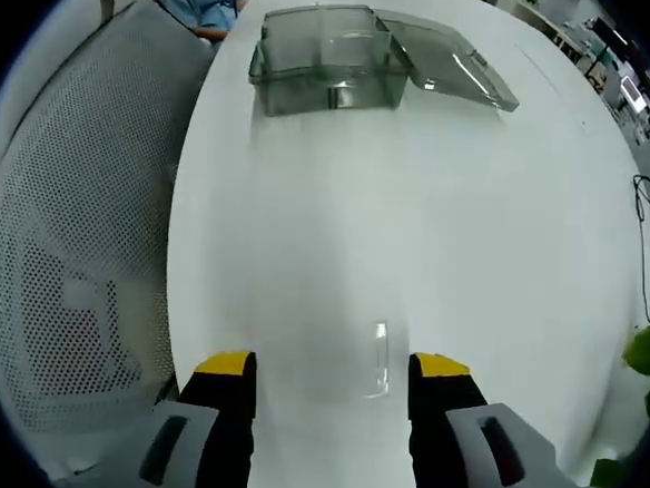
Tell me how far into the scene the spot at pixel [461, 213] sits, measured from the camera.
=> The spot at pixel [461, 213] sits about 0.141 m away.
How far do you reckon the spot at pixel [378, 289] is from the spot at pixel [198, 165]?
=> About 0.162 m apart.
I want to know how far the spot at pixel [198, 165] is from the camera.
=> Roughly 0.162 m from the viewpoint.
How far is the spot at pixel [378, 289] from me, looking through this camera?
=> It's about 0.133 m away.
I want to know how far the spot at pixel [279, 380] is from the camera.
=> Somewhere near 0.122 m.
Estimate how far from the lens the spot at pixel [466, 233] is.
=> It's roughly 0.138 m from the lens.
